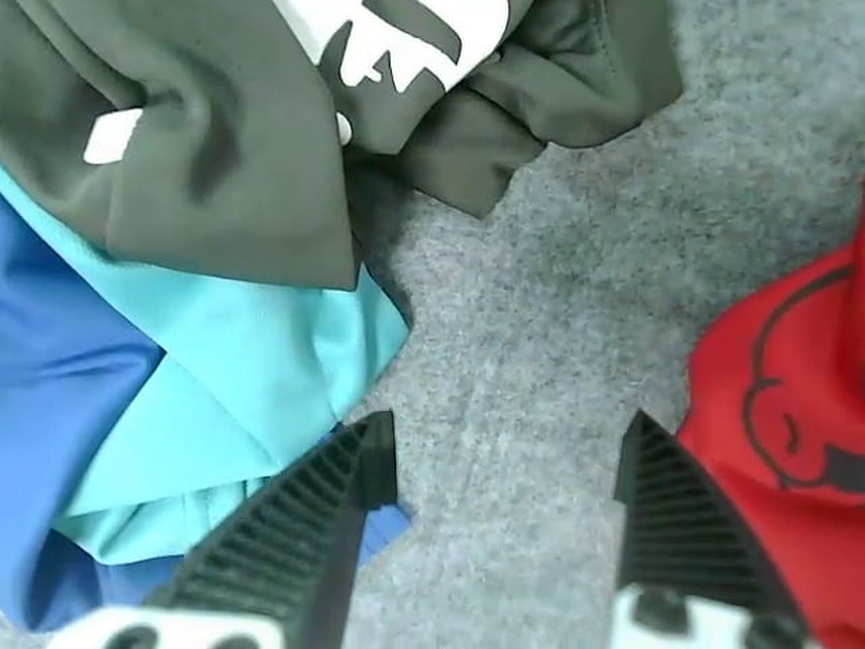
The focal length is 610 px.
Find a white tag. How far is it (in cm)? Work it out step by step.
Pixel: (112, 129)
Endpoints: (97, 164), (121, 111)
Apparent size = √((121 - 97)² + (164 - 111)²) = 58 px
True size ≈ 1.4 cm
Depth = focal length × true size / apparent size = 610 × 1.4 / 58 = 14.7 cm
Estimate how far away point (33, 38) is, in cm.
13.2
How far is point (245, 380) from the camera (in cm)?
17.5
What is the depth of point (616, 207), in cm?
19.2
